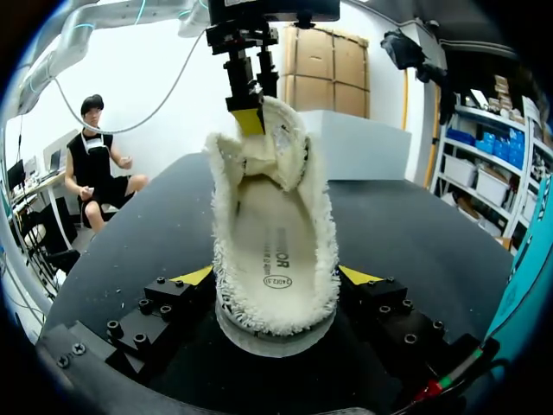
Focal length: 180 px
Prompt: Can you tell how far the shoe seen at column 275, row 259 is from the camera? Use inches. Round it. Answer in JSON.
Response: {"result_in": 5}

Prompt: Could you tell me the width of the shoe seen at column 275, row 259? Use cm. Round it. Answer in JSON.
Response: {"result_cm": 7}

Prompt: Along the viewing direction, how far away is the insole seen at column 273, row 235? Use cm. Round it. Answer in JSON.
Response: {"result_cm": 14}

